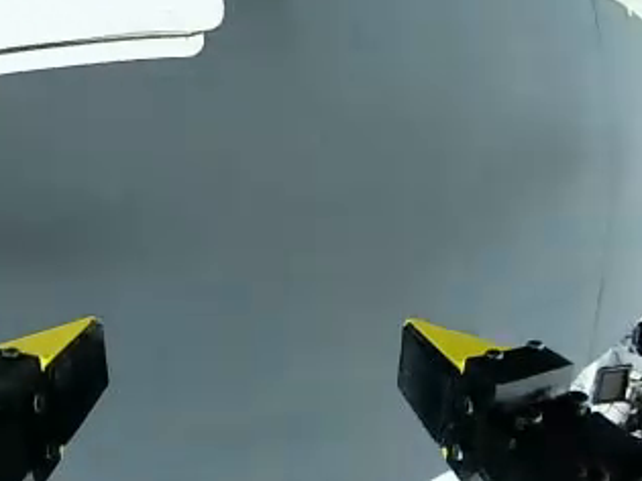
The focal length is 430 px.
Operator: Which object lies further away from the lens, the spot at pixel (298, 365) or the spot at pixel (54, 280)?
Robot: Farther: the spot at pixel (298, 365)
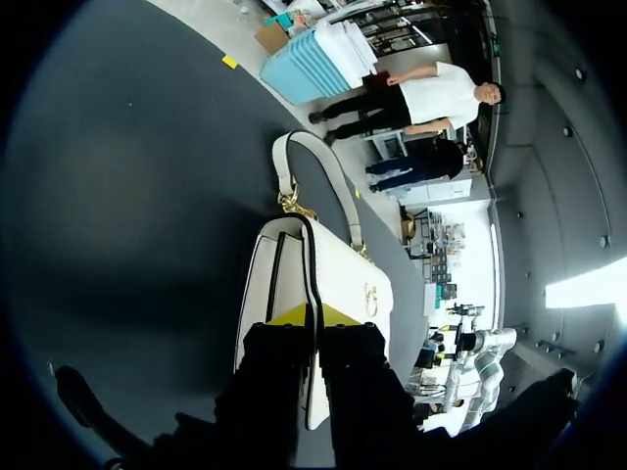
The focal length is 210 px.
Operator: Which object lies further away from the lens, the spot at pixel (166, 285) or the spot at pixel (477, 191)?
Robot: Farther: the spot at pixel (477, 191)
